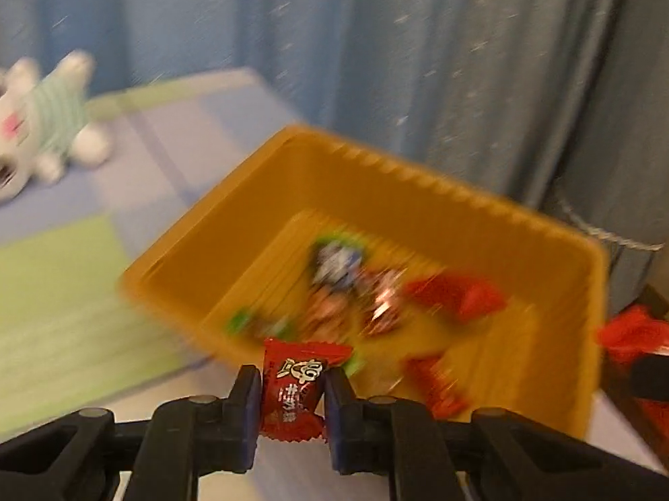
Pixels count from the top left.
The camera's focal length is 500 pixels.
Q1. After a quarter turn counterclockwise, is the small red candy at column 462, row 295 above or below the white plush toy?
A1. Above

Q2. Starting at the white plush toy in the picture, which horizontal direction leads toward the small red candy at column 462, row 295, right or left?
A2. Right

